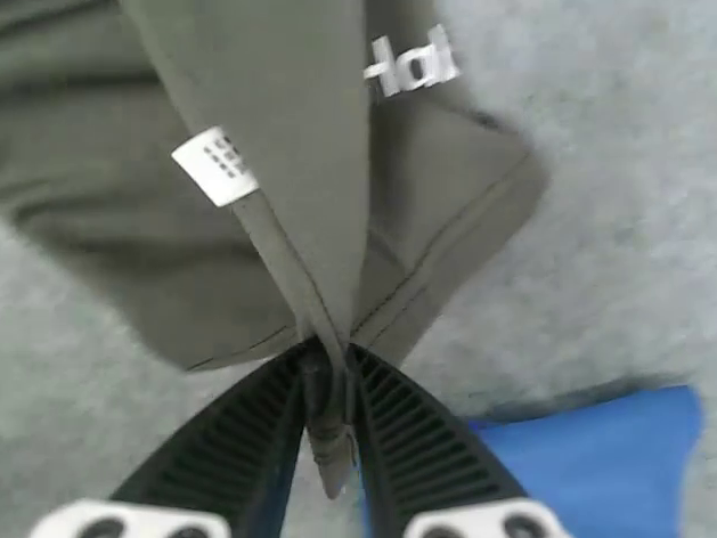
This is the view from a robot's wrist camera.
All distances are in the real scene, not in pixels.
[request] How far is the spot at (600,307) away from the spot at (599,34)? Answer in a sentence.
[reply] Measured in 3D, the distance from the spot at (600,307) to the spot at (599,34) is 12.2 centimetres.
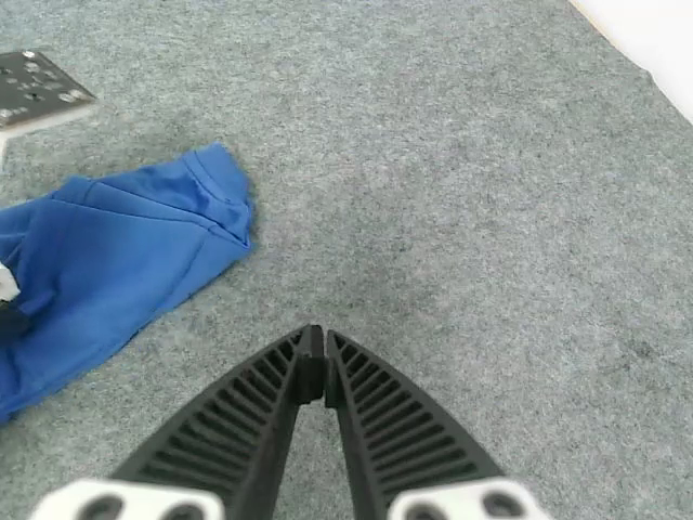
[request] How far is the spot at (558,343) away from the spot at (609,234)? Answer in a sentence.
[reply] Measured in 3D, the distance from the spot at (558,343) to the spot at (609,234) is 10.2 centimetres.
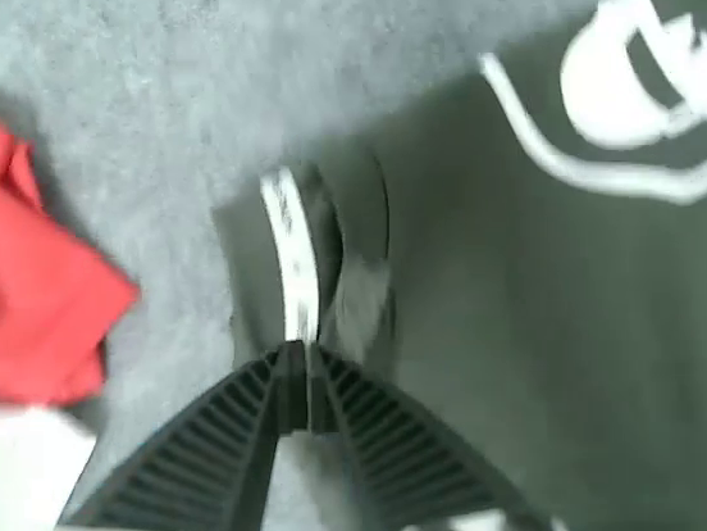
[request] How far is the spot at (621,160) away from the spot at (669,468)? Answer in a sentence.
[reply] Measured in 3D, the distance from the spot at (621,160) to the spot at (669,468) is 9.5 centimetres.
